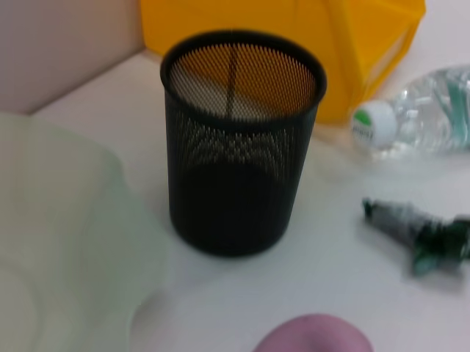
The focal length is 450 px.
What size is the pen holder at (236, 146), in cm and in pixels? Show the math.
Actual span ~ 12.9 cm
Edge pixels: (240, 31), (255, 253)
Span in pixels = sqrt((255 - 240)**2 + (253 - 31)**2) = 223 px
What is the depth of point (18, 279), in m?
0.247
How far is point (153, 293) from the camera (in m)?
0.250
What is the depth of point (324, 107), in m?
0.347
